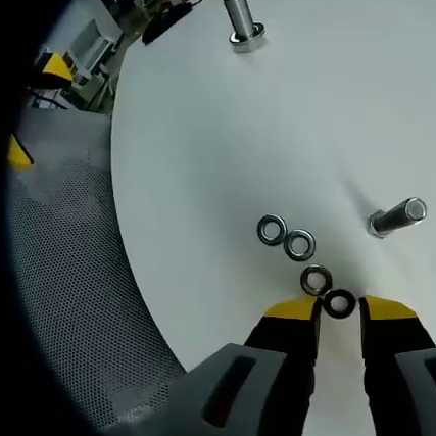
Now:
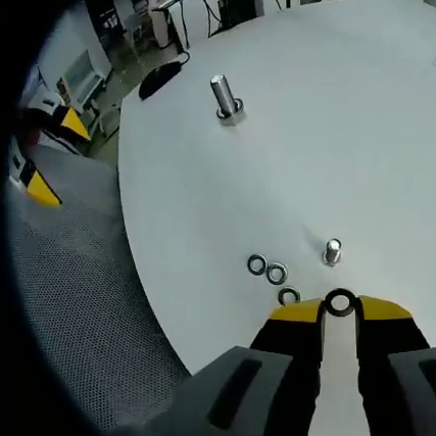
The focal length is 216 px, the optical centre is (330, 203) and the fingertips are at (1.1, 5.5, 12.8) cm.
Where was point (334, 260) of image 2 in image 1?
[383, 231]
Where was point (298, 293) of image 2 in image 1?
[328, 274]
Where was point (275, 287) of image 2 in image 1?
[296, 264]
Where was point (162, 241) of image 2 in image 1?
[151, 198]
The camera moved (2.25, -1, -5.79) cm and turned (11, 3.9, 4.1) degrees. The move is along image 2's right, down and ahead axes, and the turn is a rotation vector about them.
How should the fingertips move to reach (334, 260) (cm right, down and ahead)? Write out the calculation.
In image 1: (383, 231)
Lens distortion: small
Without the rotation = (383, 231) rotated by (-11, -3.9, -4.1) degrees = (373, 270)
Shift in x = 373 - 334 = 39 px
Pixels from centre = 373 - 330 = 43 px
Depth = (focal length * move right - pixels from centre * move ahead) / shift = (216 * 2.25 - 43 * (-5.79)) / 39 = (486 - (-248.97)) / 39 = 734.97 / 39 = 18.8 cm
Right of the camera = (x - centre x) * depth / focal length = (334 - 330) * 18.8 / 216 = 0.3 cm
Down from the camera = (y - centre y) * depth / focal length = (260 - 203) * 18.8 / 216 = 5.0 cm
From the fingertips = (right, down, depth) - fingertips = (0.3, 5.0, 18.8) - (1.1, 5.5, 12.8) = (-0.8, -0.5, 6.0) cm
Would the fingertips close on that exact spot? no
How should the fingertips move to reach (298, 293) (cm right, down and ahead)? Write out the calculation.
In image 1: (328, 274)
Lens distortion: too large to triangulate
Depth ≈ 17.7 cm
Right of the camera ≈ -2.9 cm
Down from the camera ≈ 7.9 cm
From the fingertips = (right, down, depth) - fingertips = (-2.9, 7.9, 17.7) - (1.1, 5.5, 12.8) = (-4.0, 2.4, 4.9) cm
Would the fingertips close on that exact spot? no
